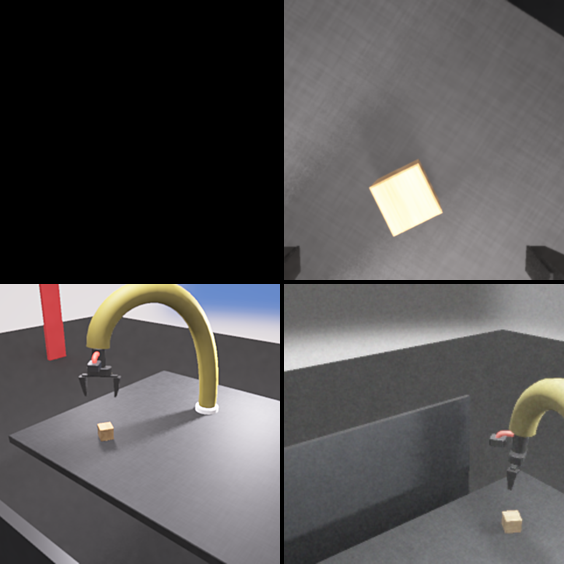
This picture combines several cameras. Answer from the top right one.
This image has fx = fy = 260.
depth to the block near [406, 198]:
21.4 cm
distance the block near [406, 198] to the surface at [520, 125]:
13.5 cm
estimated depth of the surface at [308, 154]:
25.8 cm
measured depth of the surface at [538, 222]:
26.1 cm
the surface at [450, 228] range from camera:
26.0 cm
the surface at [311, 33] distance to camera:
25.6 cm
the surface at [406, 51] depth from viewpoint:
25.7 cm
